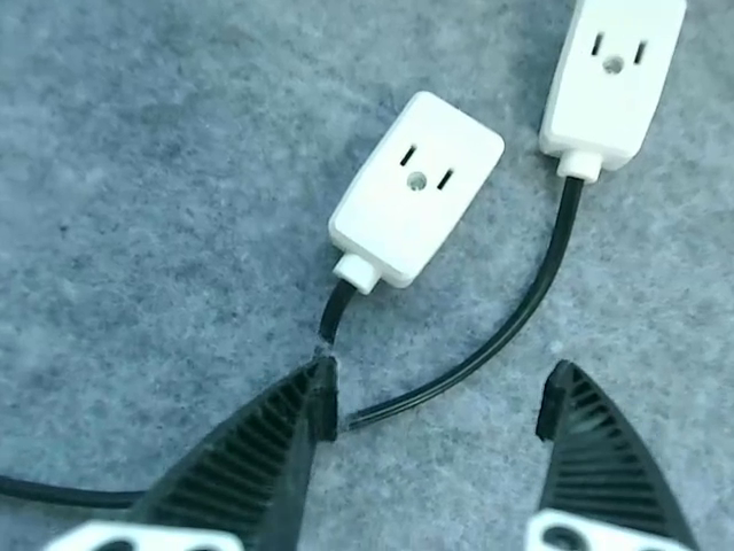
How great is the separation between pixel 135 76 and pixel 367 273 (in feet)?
0.31

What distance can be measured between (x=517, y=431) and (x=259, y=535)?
9.0 centimetres

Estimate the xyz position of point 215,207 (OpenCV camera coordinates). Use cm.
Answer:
(-4.9, -2.0, 15.4)

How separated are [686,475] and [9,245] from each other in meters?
0.20

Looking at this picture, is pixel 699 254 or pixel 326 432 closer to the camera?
pixel 326 432

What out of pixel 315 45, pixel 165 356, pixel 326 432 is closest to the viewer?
pixel 326 432

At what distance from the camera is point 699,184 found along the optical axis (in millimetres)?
169

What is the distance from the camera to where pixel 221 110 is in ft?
0.52

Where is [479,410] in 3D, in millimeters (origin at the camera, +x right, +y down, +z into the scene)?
(28, 39, 150)

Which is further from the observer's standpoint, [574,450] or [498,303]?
[498,303]

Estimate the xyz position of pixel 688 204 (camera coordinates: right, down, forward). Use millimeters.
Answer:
(99, -23, 167)

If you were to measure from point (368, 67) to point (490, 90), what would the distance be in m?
0.04

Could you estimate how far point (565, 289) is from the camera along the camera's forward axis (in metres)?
0.16

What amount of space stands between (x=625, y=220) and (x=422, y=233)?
7.1 centimetres

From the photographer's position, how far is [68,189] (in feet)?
0.49

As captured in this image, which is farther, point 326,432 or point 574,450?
point 326,432

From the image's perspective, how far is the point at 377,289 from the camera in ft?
0.50

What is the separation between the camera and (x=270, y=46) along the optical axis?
165 millimetres

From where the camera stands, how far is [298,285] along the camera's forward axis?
0.15 meters

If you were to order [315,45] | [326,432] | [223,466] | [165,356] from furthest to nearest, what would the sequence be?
[315,45], [165,356], [326,432], [223,466]

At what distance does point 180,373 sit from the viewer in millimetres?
144

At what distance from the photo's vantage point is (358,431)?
146mm

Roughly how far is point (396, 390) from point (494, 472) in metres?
0.04
